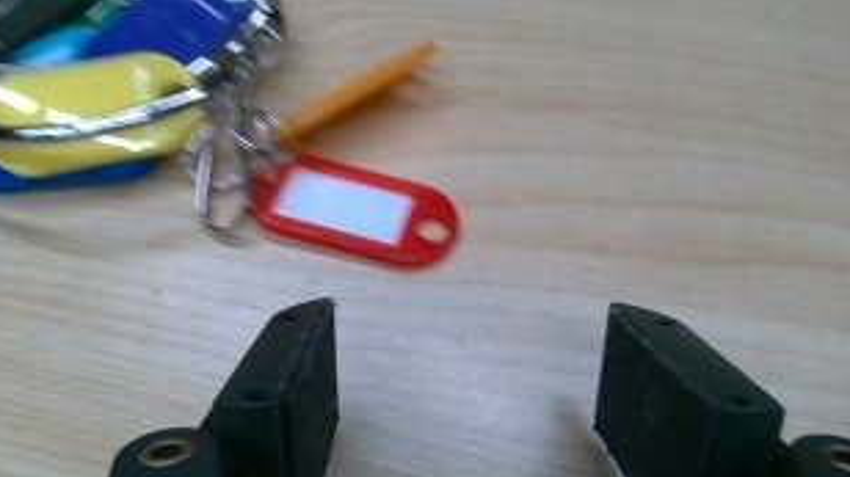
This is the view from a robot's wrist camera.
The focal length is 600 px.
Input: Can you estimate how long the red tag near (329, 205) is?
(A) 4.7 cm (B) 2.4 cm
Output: (A) 4.7 cm
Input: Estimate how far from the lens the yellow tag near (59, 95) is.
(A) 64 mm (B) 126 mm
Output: (B) 126 mm
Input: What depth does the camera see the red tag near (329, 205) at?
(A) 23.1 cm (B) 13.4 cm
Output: (B) 13.4 cm
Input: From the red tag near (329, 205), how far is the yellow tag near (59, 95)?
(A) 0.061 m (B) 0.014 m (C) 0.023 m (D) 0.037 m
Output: (A) 0.061 m
